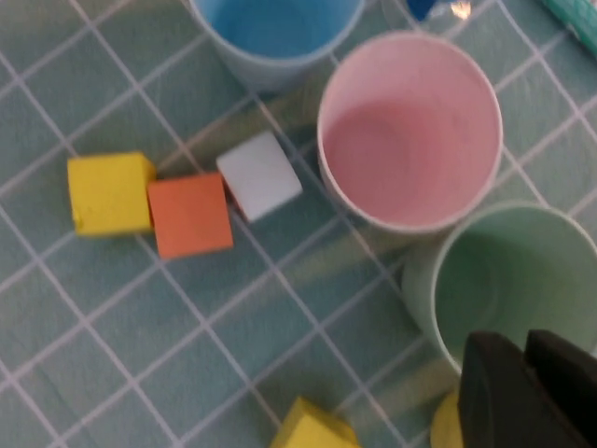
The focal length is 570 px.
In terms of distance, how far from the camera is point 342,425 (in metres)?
0.303

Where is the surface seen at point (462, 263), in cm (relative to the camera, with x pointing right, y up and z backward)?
(9.2, -2.0, -32.4)

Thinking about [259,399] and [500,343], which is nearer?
[500,343]

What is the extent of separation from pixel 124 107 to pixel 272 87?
84mm

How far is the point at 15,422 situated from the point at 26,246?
0.299ft

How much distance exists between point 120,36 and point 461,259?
8.94 inches

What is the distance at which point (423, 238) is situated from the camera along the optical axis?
0.324 metres

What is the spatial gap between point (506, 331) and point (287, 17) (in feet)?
0.699

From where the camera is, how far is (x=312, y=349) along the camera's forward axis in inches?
12.30

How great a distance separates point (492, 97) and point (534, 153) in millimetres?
112

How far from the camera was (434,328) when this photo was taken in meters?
0.235

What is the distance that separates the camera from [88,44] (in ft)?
1.028

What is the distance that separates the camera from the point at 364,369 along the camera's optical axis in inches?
12.37

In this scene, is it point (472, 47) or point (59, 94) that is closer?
point (59, 94)

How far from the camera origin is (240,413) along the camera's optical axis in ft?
1.004

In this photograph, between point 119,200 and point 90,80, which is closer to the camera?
point 119,200

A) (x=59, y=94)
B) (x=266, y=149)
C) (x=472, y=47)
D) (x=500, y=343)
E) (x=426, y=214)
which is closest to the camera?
(x=500, y=343)

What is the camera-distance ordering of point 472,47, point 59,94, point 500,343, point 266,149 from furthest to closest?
1. point 472,47
2. point 59,94
3. point 266,149
4. point 500,343

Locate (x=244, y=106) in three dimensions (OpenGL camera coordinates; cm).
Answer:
(-3.1, 6.9, -31.9)

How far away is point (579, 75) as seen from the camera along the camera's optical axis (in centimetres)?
34.0

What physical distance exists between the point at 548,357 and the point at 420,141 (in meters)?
0.212

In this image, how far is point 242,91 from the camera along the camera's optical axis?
31.9 centimetres

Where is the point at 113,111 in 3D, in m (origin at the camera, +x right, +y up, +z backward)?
(-0.102, 0.064, -0.312)
